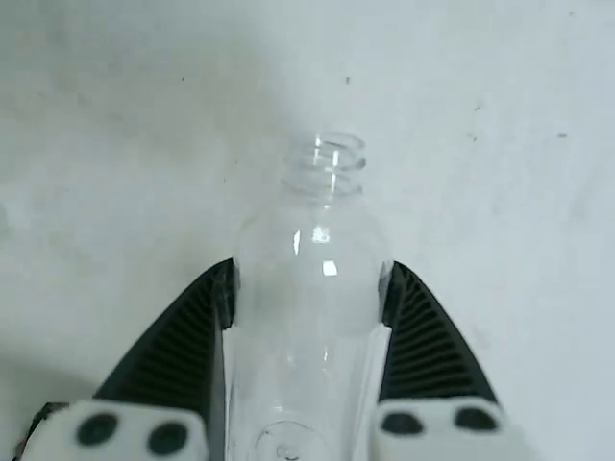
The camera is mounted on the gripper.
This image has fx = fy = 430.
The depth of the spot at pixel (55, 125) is 0.16 m.
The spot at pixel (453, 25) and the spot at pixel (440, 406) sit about 0.12 m from each other.
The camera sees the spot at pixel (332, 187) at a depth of 0.16 m.
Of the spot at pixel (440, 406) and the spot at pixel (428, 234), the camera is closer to the spot at pixel (440, 406).
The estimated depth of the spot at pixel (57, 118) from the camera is 0.16 m.
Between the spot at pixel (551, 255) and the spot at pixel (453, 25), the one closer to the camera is the spot at pixel (453, 25).
